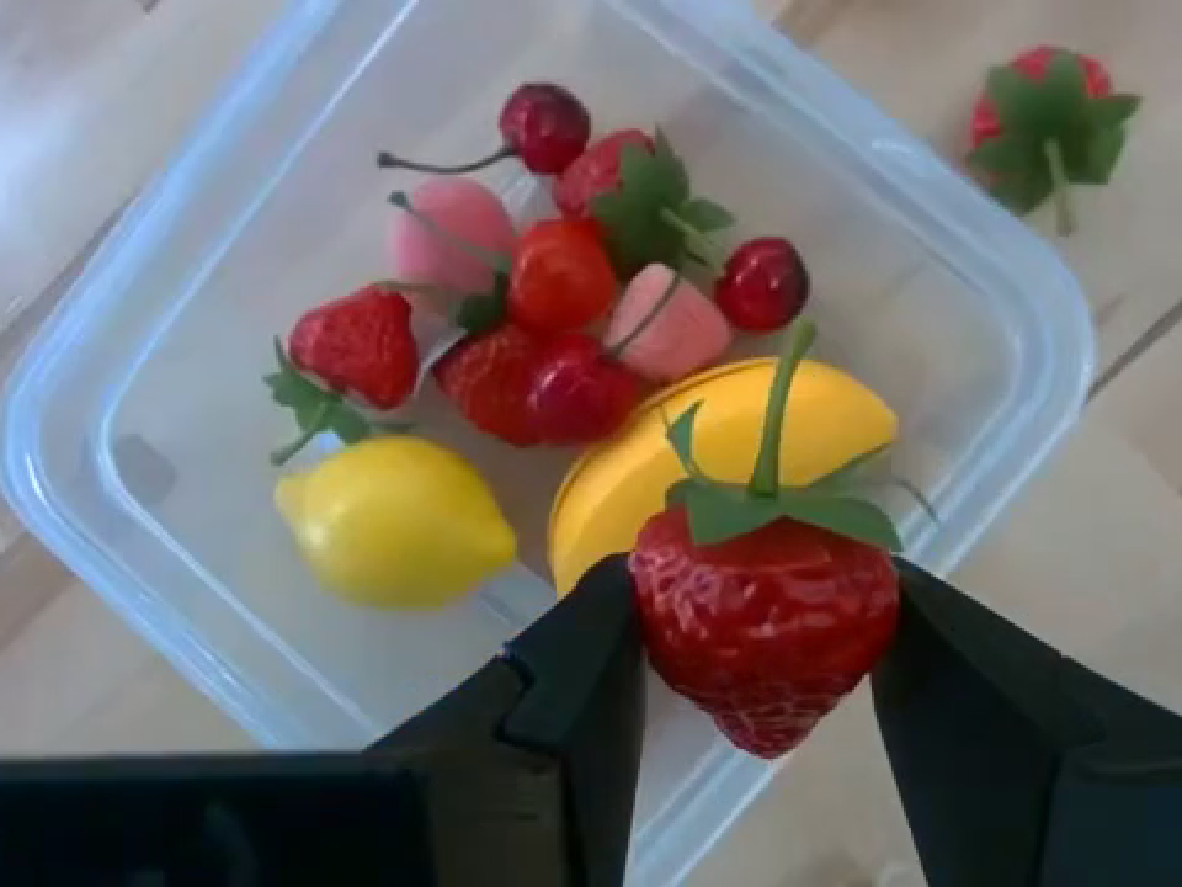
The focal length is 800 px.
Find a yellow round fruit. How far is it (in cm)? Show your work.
Position in the image: (397, 523)
Endpoints: (311, 567), (483, 481)
Size in pixels = √((483 - 311)² + (567 - 481)²) = 192 px
Real size ≈ 4.7 cm
Depth = focal length · real size / size in pixels = 800 · 4.7 / 192 = 19.6 cm
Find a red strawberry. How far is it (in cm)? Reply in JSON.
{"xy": [767, 619], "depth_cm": 8.5}
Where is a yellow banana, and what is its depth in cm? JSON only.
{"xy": [725, 444], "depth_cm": 18.4}
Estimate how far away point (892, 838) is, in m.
0.223
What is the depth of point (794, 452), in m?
0.189
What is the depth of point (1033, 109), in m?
0.193
